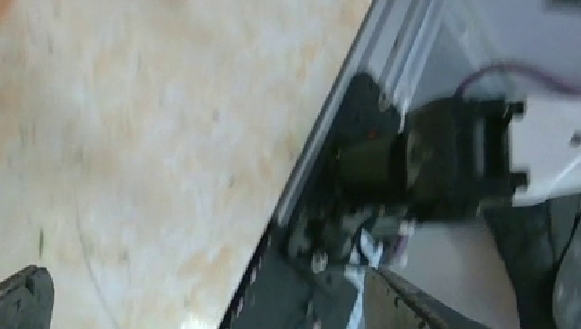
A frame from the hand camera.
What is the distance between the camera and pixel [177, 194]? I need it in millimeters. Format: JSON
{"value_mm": 399}
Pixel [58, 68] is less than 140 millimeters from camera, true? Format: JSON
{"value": false}
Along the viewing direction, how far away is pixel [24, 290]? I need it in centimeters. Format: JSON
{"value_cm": 12.0}
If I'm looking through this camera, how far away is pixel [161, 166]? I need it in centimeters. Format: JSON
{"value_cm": 39.2}
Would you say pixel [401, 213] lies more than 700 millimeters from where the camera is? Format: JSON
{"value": false}
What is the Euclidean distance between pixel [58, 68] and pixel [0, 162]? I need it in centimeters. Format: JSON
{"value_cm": 6.8}
